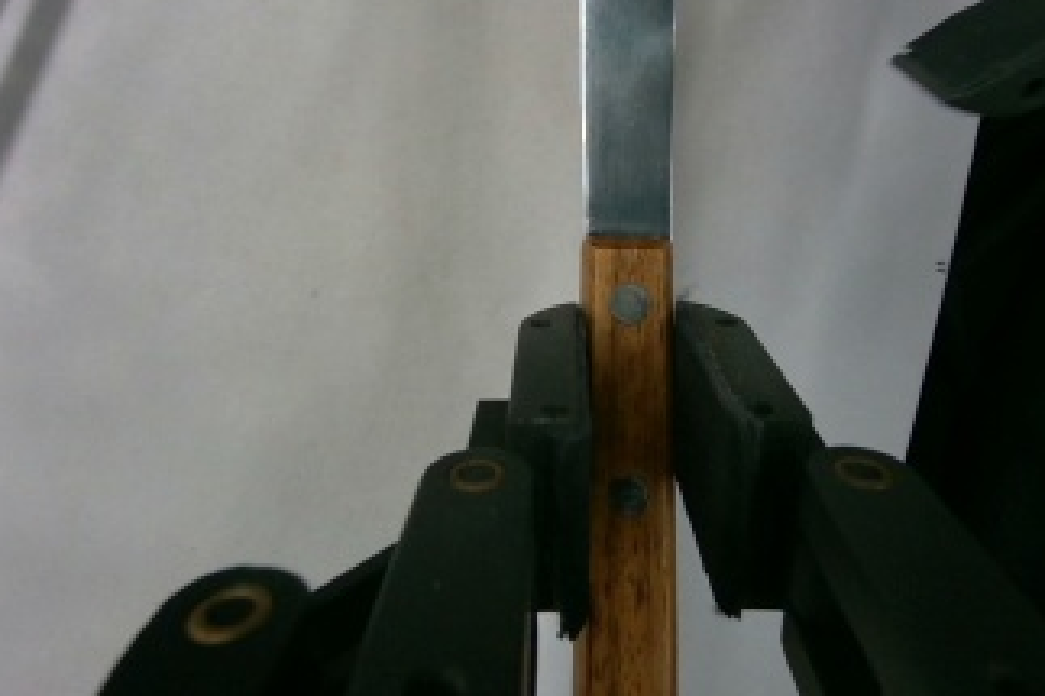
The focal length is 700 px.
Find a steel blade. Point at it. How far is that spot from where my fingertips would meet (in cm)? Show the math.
Where the fingertips would meet: pixel (628, 361), depth ≈ 11.4 cm
Steel blade: pixel (632, 160), depth ≈ 8.9 cm
Ahead = object depth - fingertip depth = 8.9 - 11.4 = -2.5 cm
Right of the fingertips ≈ -0.2 cm
Down from the fingertips ≈ -2.7 cm
Straight-line distance = √(ahead² + right² + down²) = √((-2.5)² + (-0.2)² + (-2.7)²) = 3.7 cm
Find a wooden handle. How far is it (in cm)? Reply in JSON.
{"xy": [622, 649], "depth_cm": 8.4}
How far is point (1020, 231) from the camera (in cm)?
22.3
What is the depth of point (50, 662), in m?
0.145
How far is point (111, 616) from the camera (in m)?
0.147
